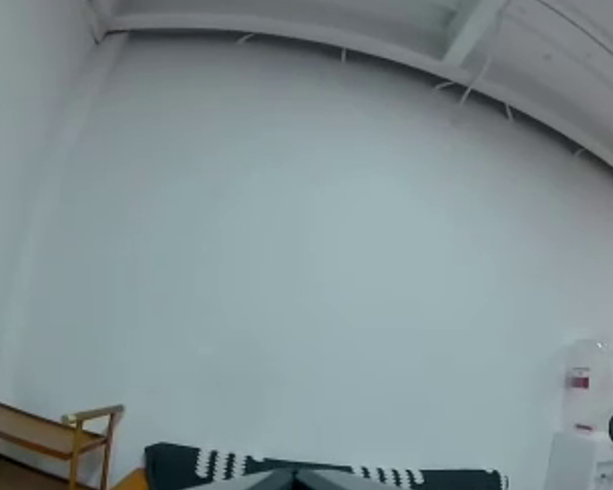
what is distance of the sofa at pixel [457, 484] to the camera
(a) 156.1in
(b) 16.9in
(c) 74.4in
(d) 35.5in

(d) 35.5in

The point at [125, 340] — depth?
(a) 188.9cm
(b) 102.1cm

(b) 102.1cm

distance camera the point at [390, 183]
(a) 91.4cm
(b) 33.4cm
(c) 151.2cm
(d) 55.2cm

(c) 151.2cm

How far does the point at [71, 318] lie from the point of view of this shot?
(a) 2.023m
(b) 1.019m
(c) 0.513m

(b) 1.019m

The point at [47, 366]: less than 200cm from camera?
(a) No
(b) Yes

(b) Yes

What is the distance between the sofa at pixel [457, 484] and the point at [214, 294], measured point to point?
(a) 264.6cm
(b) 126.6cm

(b) 126.6cm

